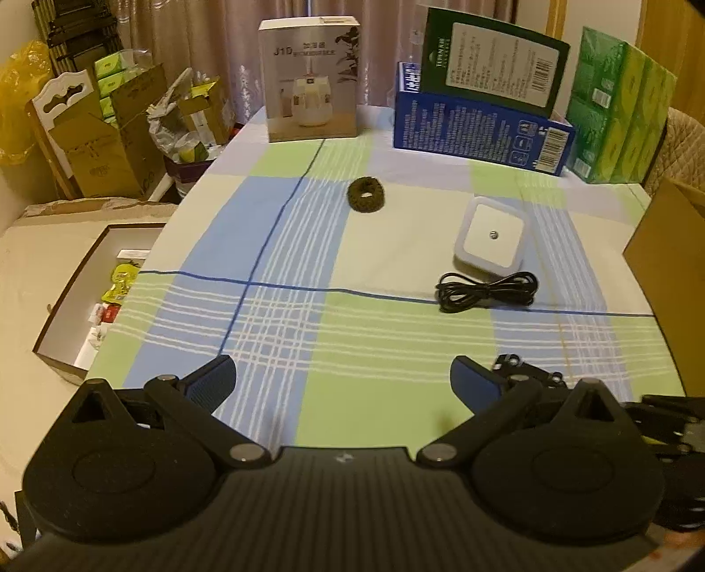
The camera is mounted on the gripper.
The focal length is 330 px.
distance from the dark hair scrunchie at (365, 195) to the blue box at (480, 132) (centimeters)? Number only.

20.1

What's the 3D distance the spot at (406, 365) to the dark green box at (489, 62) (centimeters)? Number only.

37.0

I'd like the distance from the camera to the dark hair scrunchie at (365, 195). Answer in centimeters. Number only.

35.1

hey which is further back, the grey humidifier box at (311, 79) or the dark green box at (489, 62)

grey humidifier box

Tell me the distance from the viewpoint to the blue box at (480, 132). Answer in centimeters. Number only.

39.1

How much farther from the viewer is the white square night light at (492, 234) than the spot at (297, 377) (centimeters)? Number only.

4.7

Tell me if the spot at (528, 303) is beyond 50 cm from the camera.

No.

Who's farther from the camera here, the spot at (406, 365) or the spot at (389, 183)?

spot at (389, 183)

